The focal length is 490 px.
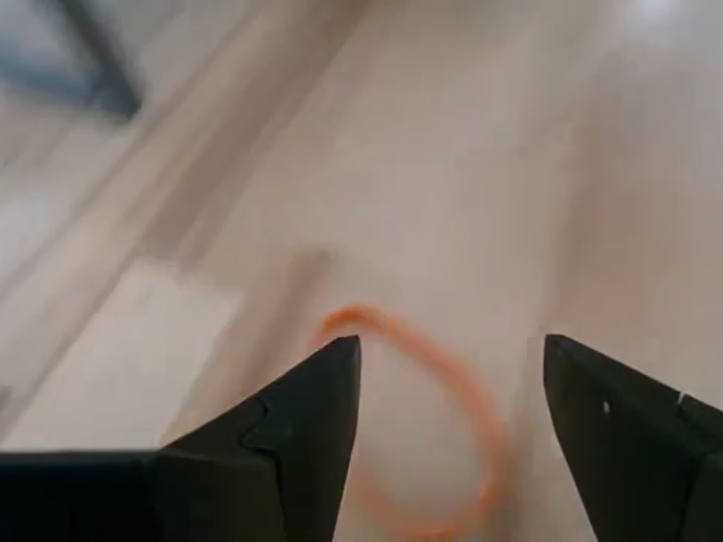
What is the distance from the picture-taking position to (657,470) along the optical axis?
61 mm

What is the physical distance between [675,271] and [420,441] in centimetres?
10.1

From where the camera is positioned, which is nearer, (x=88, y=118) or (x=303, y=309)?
(x=303, y=309)

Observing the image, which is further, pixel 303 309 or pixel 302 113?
pixel 302 113

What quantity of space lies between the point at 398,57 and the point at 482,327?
0.128 metres

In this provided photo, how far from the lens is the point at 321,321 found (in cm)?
15.5

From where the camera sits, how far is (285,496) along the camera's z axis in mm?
63

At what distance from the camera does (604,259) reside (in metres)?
0.156

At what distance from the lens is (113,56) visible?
18.4cm

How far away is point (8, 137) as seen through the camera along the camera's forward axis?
0.204 meters

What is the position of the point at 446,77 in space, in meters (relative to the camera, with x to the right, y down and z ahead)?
(0.036, -0.081, 0.203)

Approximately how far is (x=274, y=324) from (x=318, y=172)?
0.061 meters

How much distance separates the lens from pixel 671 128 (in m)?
0.181

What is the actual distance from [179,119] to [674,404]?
19.6 cm

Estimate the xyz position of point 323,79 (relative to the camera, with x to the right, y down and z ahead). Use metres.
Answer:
(-0.016, -0.080, 0.207)

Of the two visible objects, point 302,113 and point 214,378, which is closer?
point 214,378

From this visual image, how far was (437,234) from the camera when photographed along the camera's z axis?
0.166 m

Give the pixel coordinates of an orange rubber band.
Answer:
[414, 420]
